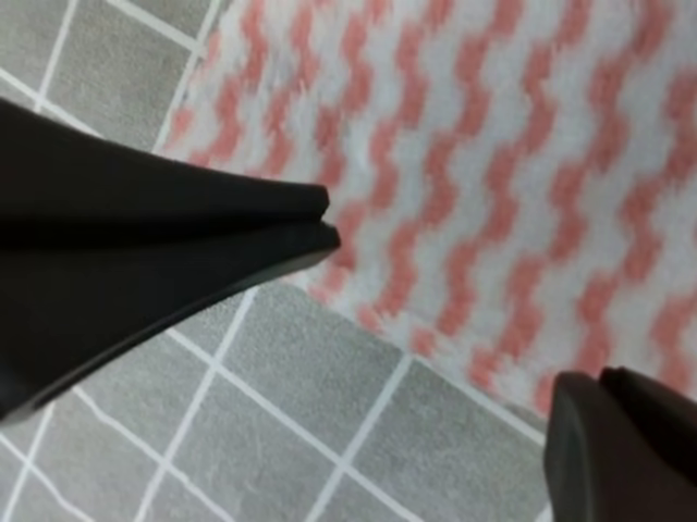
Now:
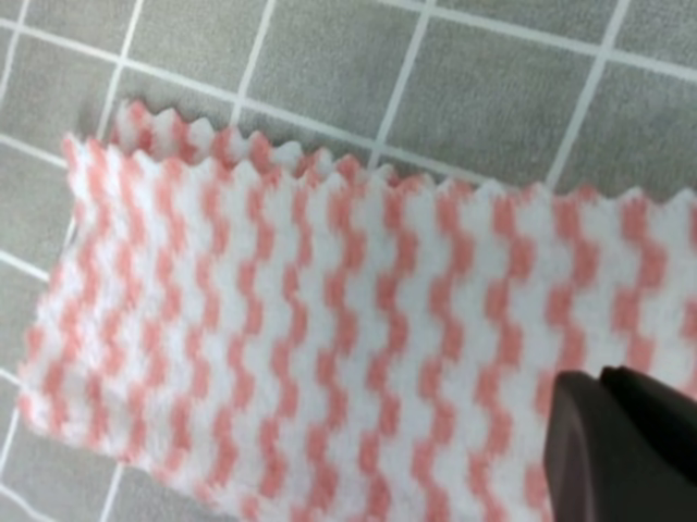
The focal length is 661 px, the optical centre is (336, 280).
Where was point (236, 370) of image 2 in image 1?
[435, 176]
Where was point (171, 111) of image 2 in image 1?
out of view
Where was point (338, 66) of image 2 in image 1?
out of view
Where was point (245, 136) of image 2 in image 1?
out of view
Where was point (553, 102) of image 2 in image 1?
out of view
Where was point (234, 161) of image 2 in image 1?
out of view
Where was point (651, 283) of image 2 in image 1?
out of view
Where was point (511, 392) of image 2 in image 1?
out of view
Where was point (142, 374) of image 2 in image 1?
[311, 171]
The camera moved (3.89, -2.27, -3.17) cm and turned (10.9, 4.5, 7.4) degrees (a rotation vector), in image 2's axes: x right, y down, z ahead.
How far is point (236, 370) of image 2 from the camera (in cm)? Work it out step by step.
Match in image 1: (435, 176)
Lens distortion: small
Without the rotation = (435, 176) rotated by (-10.9, -4.5, -7.4) degrees = (376, 294)
Shift in x = 376 - 236 = 140 px
Pixels from centre = 376 - 336 = 40 px
Depth = (focal length · move right - pixels from centre · move ahead) / shift = (661 · 3.89 - 40 · (-3.17)) / 140 = (2571.29 - (-126.8)) / 140 = 2698.09 / 140 = 19.3 cm
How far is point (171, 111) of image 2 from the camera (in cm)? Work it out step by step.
Match in image 1: out of view, so can't triangulate
Depth by eye ≈ 20.7 cm
